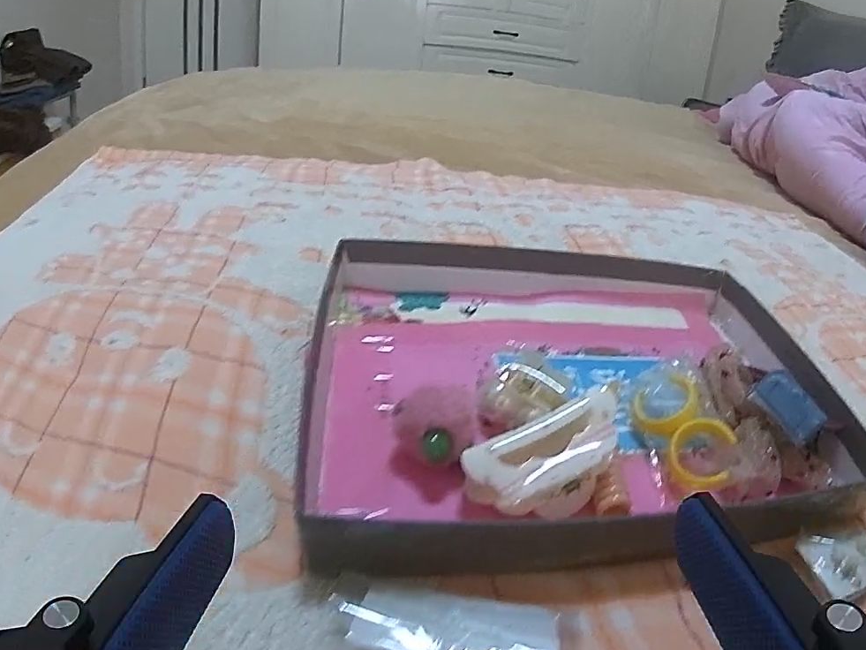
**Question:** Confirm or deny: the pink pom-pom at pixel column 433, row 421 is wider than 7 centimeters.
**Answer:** no

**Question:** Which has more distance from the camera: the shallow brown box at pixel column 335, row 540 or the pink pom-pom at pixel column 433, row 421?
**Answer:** the pink pom-pom

